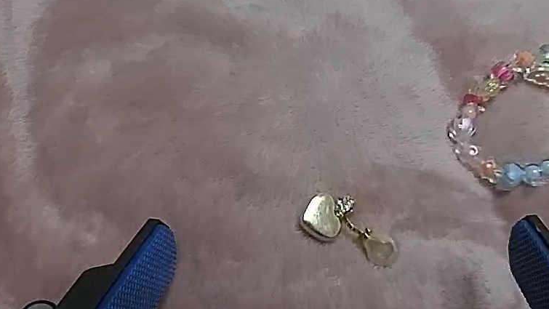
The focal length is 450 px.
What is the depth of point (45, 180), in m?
0.12
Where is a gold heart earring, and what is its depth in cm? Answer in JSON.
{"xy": [323, 218], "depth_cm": 12.9}
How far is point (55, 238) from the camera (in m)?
0.11
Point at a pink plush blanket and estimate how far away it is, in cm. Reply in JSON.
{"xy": [206, 5], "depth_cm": 17.5}
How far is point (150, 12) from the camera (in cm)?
16.9
